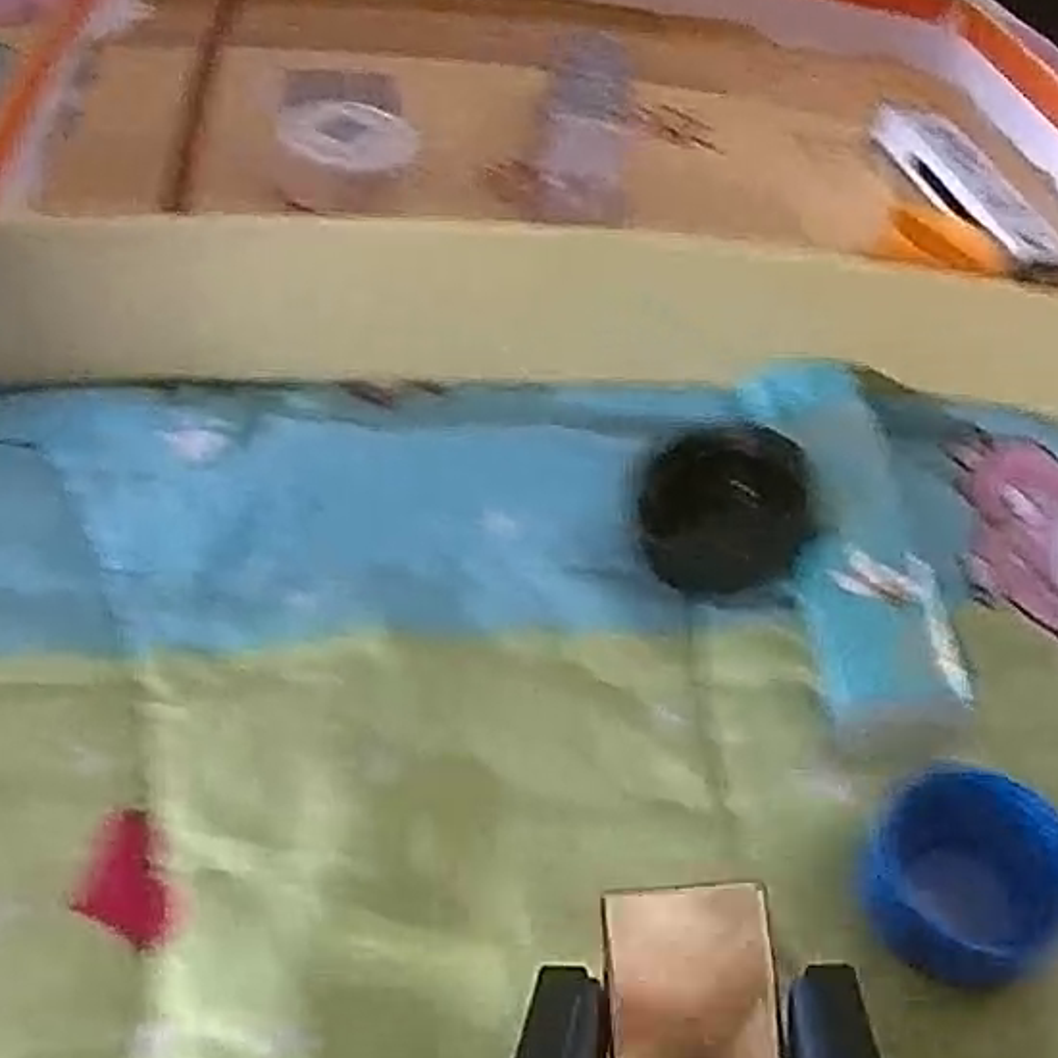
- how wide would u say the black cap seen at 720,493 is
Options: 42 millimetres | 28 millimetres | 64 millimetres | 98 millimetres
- 28 millimetres
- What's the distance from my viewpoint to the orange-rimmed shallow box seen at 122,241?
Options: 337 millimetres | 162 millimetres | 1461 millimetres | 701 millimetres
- 162 millimetres
